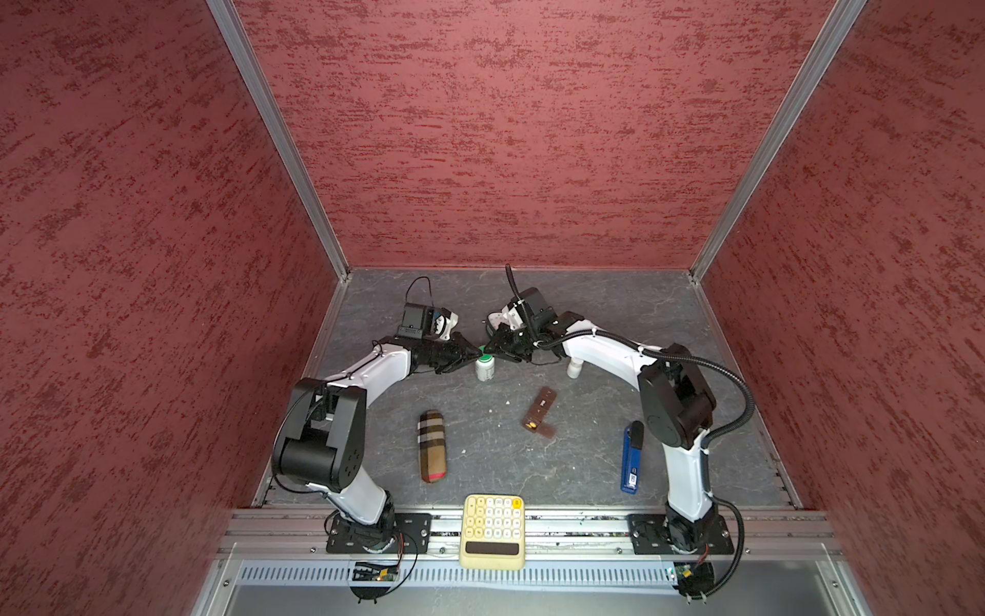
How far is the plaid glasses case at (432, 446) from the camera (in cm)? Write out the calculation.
Opposite edges: (431, 409), (434, 482)
Physical span ≈ 16.0 cm
Apparent span = √((434 − 431)² + (482 − 409)²) = 73 px
Focal length ≈ 370 px
Distance from the camera = focal length × physical span / apparent span = 370 × 16.0 / 73 = 81.1 cm
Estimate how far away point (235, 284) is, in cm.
78.3
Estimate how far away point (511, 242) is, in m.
1.18
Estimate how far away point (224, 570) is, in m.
0.72
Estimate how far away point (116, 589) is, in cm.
54.7
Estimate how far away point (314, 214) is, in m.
1.07
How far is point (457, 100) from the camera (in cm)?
84.7
